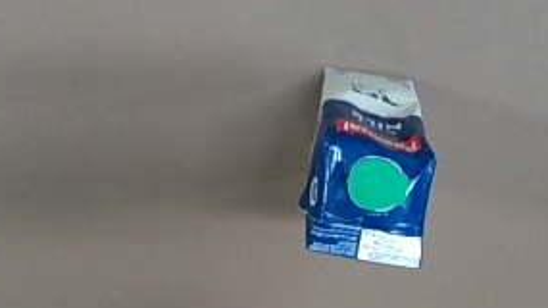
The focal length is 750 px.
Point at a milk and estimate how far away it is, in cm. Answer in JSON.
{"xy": [372, 176], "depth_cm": 43.7}
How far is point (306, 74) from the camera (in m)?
0.630
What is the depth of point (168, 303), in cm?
67.5
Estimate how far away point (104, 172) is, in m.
0.652
